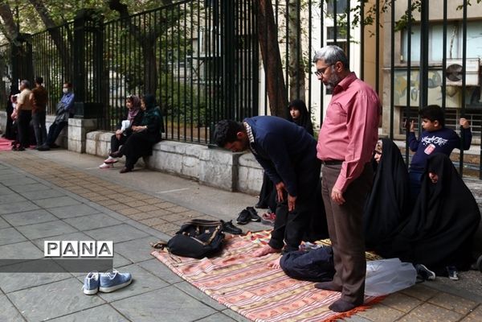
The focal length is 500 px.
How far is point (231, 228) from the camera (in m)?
5.273
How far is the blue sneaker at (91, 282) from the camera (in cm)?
370.9
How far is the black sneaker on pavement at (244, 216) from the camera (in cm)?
576.2
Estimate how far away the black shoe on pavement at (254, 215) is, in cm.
585.4
